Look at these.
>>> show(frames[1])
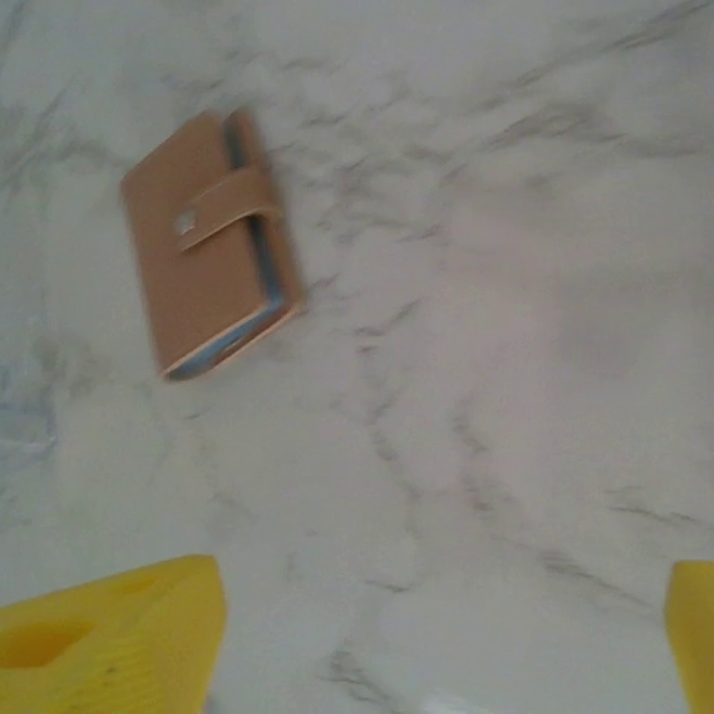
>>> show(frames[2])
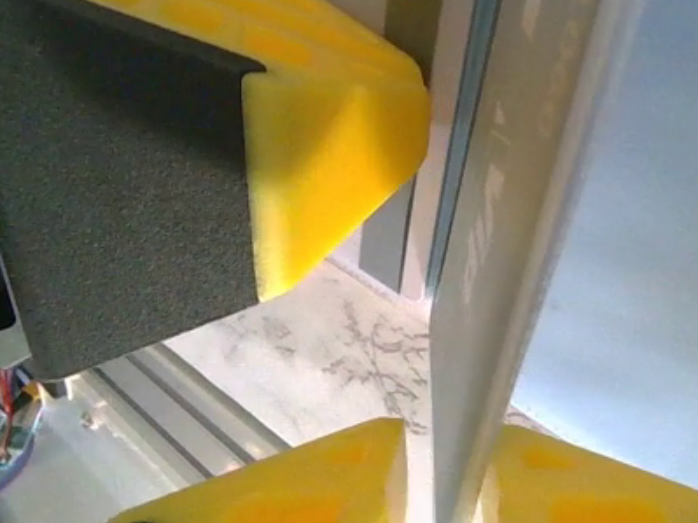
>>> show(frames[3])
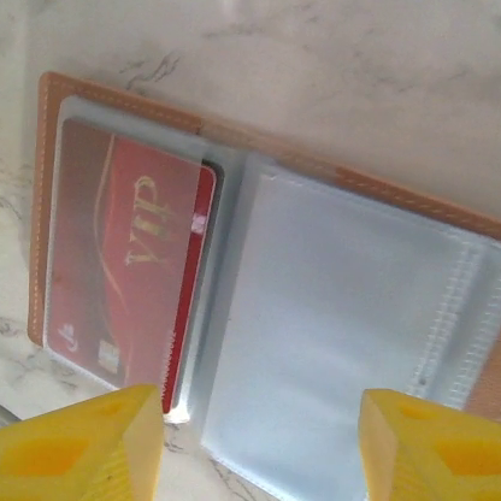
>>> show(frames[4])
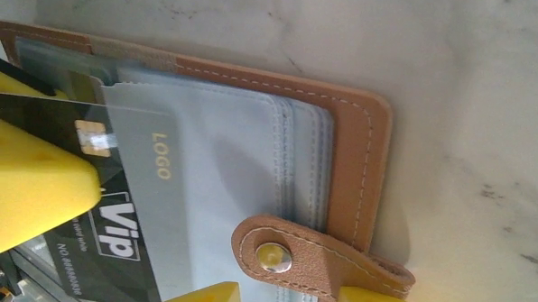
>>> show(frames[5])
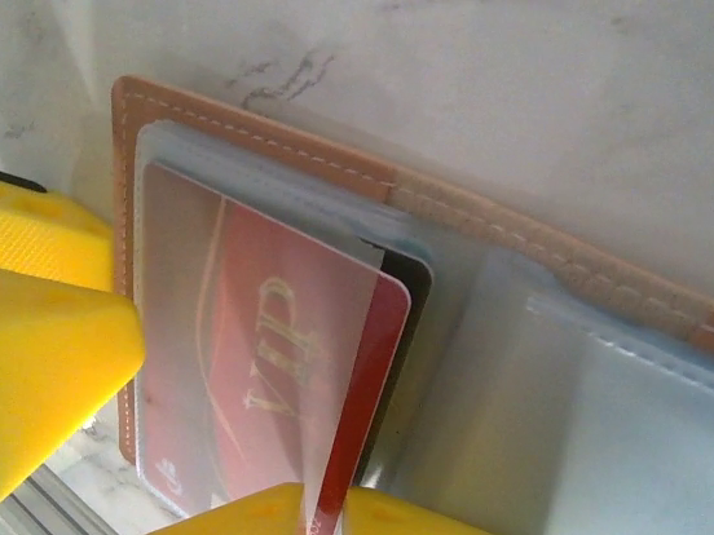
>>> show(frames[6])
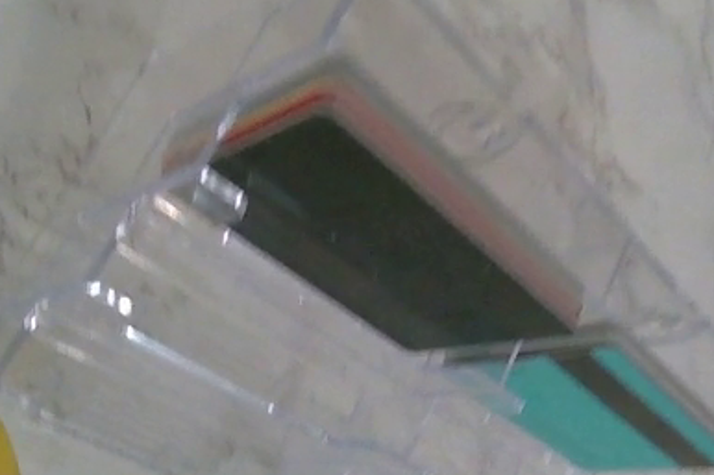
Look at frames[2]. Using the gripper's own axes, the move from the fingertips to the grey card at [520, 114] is 1 cm to the right, 4 cm up and 3 cm forward.
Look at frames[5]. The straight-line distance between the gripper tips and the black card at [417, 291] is 5 cm.
